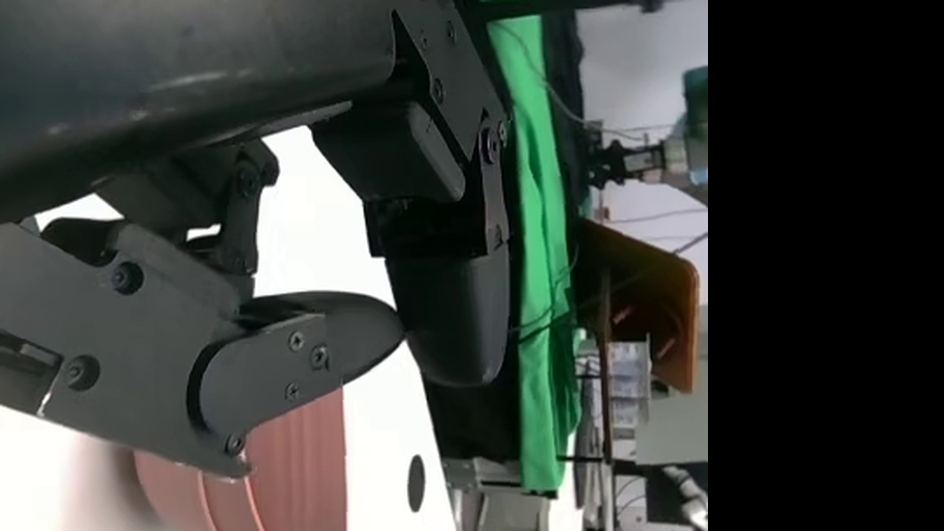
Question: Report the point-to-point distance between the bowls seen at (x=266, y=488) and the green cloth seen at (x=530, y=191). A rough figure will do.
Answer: approx. 792 mm

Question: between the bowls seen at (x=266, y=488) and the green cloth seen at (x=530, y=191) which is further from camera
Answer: the green cloth

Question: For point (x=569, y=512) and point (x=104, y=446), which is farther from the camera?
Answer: point (x=569, y=512)

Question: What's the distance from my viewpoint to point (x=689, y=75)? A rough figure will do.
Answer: approx. 1246 mm

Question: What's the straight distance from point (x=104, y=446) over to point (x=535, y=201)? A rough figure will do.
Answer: approx. 799 mm

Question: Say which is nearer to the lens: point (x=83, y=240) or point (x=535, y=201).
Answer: point (x=83, y=240)

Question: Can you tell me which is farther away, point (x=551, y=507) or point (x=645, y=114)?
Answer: point (x=645, y=114)

